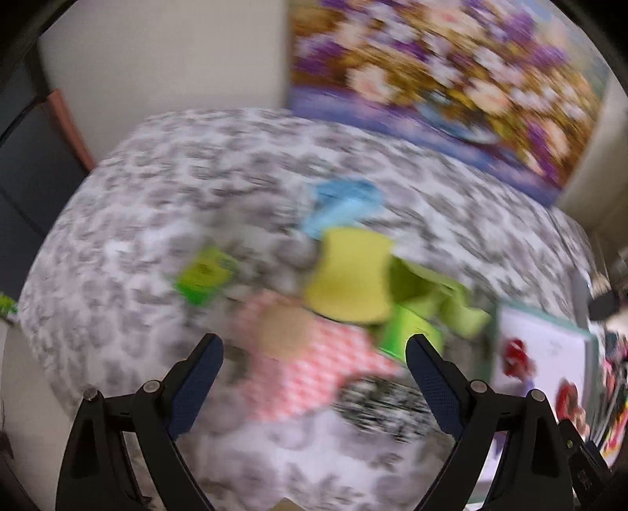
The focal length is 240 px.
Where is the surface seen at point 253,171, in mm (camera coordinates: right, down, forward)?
(-90, -148, 335)

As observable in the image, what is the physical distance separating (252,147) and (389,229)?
0.878 feet

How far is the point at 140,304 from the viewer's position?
0.242 meters

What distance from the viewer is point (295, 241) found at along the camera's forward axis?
278 mm

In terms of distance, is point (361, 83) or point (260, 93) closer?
point (361, 83)

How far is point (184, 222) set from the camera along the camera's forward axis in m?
0.289

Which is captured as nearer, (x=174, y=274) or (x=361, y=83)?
(x=174, y=274)

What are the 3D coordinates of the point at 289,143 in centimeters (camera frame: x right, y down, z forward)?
(-4.0, -21.3, 36.6)

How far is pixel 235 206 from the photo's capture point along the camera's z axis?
298mm

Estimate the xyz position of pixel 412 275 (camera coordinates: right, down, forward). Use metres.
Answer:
(0.097, 0.005, 0.221)

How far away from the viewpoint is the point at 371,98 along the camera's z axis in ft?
1.091

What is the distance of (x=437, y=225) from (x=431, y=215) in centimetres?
1.6

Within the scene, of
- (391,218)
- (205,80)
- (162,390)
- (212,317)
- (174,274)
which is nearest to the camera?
(162,390)

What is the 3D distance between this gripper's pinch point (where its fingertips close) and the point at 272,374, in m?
0.090

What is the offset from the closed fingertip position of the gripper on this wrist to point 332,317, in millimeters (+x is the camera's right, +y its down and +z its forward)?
(18, 7, 80)

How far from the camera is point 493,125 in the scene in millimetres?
267

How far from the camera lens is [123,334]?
0.224m

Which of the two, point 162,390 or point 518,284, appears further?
point 518,284

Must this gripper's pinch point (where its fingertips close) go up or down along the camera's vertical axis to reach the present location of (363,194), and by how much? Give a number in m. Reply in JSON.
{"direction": "up", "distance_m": 0.110}

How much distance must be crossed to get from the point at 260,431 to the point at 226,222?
24.3 centimetres

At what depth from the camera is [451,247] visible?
0.886ft

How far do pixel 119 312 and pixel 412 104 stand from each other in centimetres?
54.3

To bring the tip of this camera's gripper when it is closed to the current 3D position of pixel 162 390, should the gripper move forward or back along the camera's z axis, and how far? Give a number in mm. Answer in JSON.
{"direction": "back", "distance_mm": 66}

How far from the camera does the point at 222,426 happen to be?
186 mm

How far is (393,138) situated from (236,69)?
379 millimetres

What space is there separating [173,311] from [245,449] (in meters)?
0.168

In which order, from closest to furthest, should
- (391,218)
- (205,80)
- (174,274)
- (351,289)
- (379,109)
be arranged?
1. (351,289)
2. (174,274)
3. (391,218)
4. (379,109)
5. (205,80)
